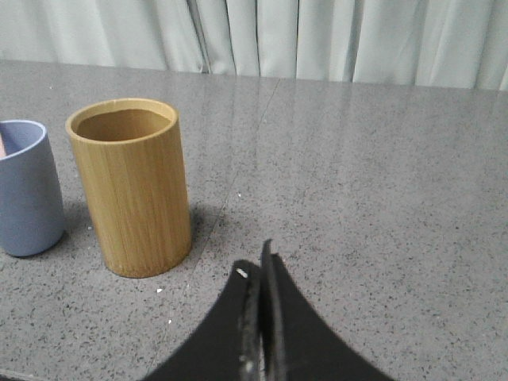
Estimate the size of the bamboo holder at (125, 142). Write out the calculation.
True size ~ 15.1 cm
Edge pixels: (116, 100), (165, 271)
Apparent size = sqrt((165 - 116)**2 + (271 - 100)**2) = 178 px
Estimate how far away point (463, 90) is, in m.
0.704
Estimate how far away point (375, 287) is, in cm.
32.5
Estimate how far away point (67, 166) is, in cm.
49.5
